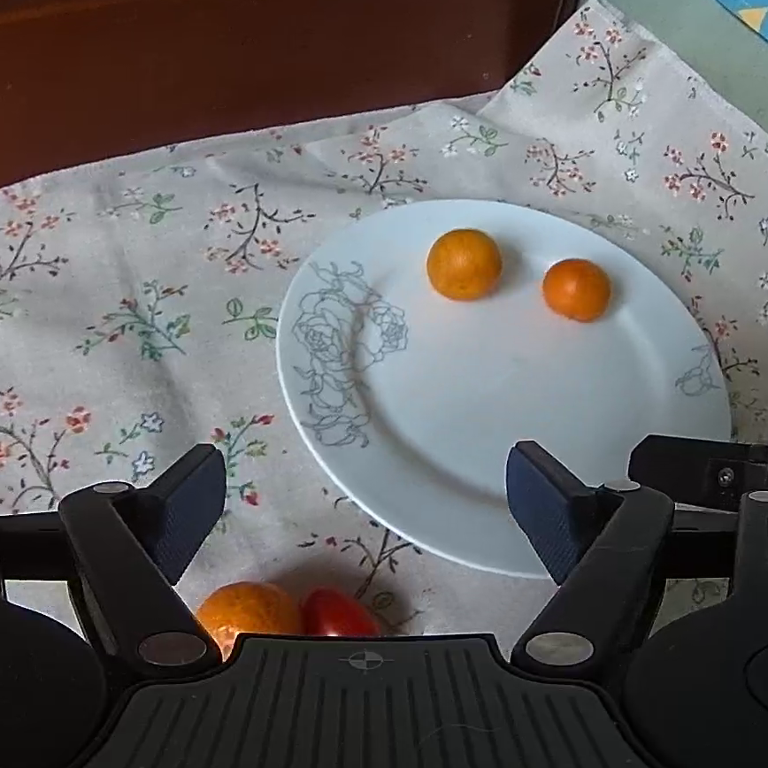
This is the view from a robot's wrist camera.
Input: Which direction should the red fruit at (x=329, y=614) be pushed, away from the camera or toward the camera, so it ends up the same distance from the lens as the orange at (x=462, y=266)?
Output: away from the camera
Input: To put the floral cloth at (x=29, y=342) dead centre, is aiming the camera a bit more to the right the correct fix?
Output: no
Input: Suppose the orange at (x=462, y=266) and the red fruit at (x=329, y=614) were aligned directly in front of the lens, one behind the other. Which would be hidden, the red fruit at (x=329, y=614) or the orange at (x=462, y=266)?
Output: the orange
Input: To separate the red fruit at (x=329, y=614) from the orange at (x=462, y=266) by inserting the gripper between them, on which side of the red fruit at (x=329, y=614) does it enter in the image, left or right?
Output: right
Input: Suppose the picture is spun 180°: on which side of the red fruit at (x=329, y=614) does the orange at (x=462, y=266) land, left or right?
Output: left
